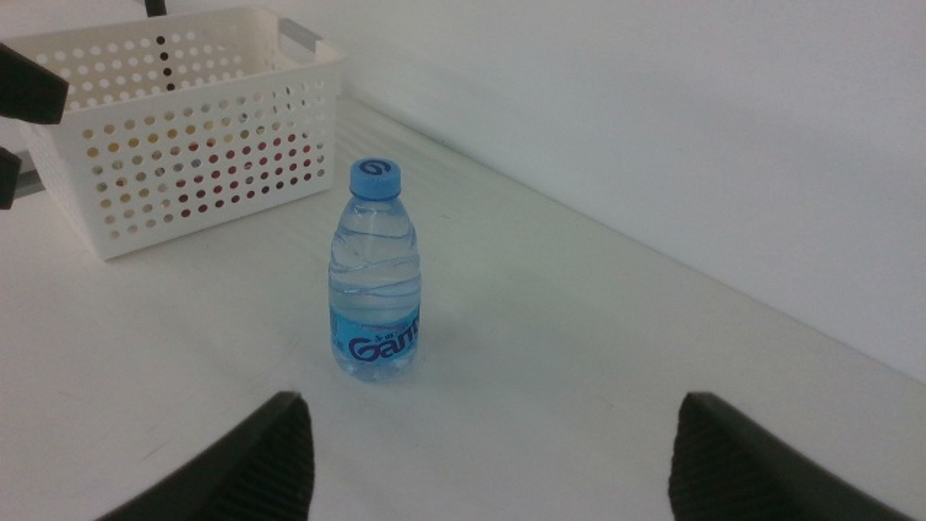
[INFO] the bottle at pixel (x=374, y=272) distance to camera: 43 cm.
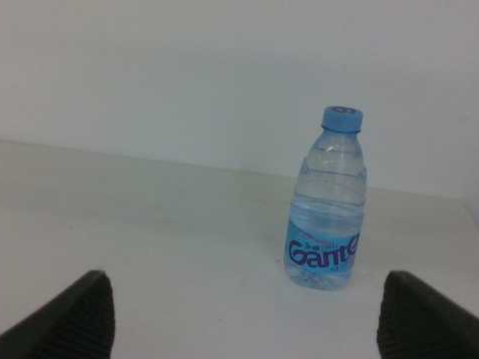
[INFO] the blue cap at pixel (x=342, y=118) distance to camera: 35 cm.
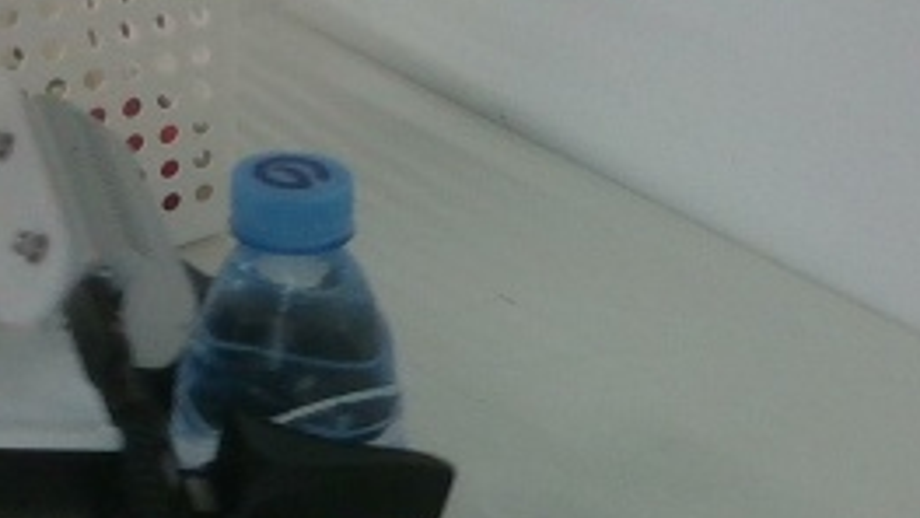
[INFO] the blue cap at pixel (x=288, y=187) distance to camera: 39 cm.
